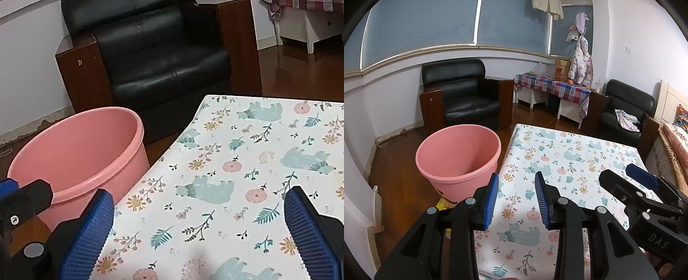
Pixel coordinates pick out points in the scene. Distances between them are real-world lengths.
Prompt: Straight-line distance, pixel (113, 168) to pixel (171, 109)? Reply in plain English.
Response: Somewhere around 0.99 meters.

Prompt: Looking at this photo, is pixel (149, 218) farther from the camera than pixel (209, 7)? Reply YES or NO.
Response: NO

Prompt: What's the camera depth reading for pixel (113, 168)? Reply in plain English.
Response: It's about 0.33 meters away.

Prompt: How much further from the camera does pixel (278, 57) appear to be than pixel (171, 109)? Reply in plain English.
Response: Pixel (278, 57) is 0.63 meters farther back.

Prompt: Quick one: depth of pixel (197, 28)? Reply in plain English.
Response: It's about 1.43 meters away.

